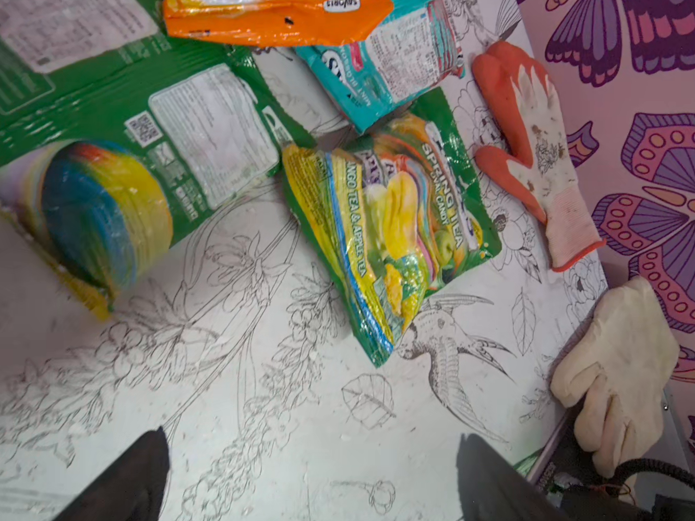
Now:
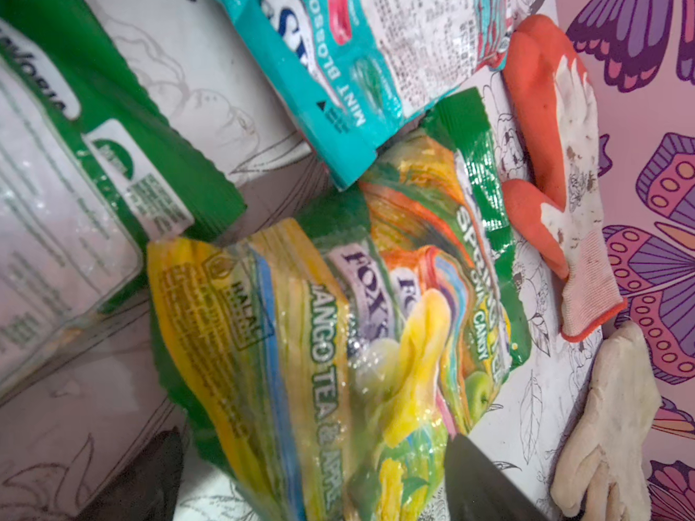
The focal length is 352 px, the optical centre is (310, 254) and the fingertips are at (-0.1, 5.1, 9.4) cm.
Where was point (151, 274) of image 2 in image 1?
[284, 159]
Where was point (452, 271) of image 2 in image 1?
[416, 168]
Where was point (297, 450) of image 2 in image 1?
[342, 223]
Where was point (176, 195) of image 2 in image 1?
[289, 135]
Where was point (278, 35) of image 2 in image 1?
[329, 69]
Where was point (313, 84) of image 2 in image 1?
[345, 88]
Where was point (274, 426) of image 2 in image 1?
[333, 213]
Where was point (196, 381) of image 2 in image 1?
[301, 199]
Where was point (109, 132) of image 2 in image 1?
[267, 110]
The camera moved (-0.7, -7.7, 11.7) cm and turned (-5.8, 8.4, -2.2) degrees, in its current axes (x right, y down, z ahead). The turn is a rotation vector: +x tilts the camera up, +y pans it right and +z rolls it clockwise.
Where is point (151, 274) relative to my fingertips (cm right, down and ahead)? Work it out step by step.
Same point in image 1: (284, 159)
Lens distortion: small, but non-square pixels can throw off triangulation
Estimated depth ≈ 7.8 cm
Right of the camera = (x − centre x) × depth ÷ focal length = (151 − 310) × 7.8 ÷ 352 = -3.5 cm
Down from the camera = (y − centre y) × depth ÷ focal length = (274 − 254) × 7.8 ÷ 352 = 0.4 cm
Offset = (right, down, depth) − fingertips = (-3.5, 0.4, 7.8) − (-0.1, 5.1, 9.4) = (-3.4, -4.7, -1.6) cm
Between the fingers? no
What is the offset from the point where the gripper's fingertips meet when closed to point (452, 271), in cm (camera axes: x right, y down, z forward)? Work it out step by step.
Same point in image 1: (416, 168)
Lens distortion: small, but non-square pixels can throw off triangulation
Estimated depth ≈ 10.9 cm
Right of the camera = (x − centre x) × depth ÷ focal length = (452 − 310) × 10.9 ÷ 352 = 4.4 cm
Down from the camera = (y − centre y) × depth ÷ focal length = (271 − 254) × 10.9 ÷ 352 = 0.5 cm
Offset = (right, down, depth) − fingertips = (4.4, 0.5, 10.9) − (-0.1, 5.1, 9.4) = (4.5, -4.6, 1.5) cm
Between the fingers? no
